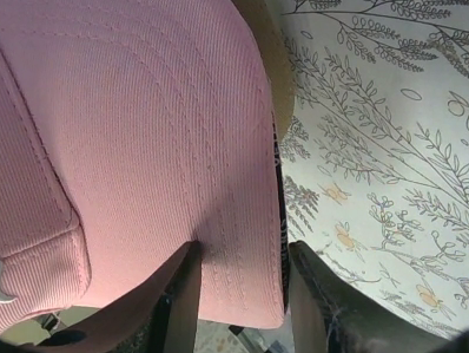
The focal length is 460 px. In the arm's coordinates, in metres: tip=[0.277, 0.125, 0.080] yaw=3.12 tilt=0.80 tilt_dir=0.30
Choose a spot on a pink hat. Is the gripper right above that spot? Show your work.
Pink hat: at (70, 125)
Where the gripper would land: (257, 233)
Offset right in the image ≈ -0.068 m
Offset up in the image ≈ 0.014 m
Image right, in the arm's axes = (cos(yaw), sin(yaw)) = (cos(3.12), sin(3.12)) = (-1.000, 0.022)
Image up, in the arm's axes = (-sin(yaw), cos(yaw)) = (-0.022, -1.000)
Move = offset right × image right + offset up × image up = -0.068 × (-1.000, 0.022) + 0.014 × (-0.022, -1.000) = (0.068, -0.015) m
Goal = tip + move = (0.277, 0.125) + (0.068, -0.015) = (0.345, 0.110) m
Distance to move = √(0.068² + (-0.015)²) = 0.070 m
Lined up (within 0.02 m)? 0.070 ≥ 0.02, so no
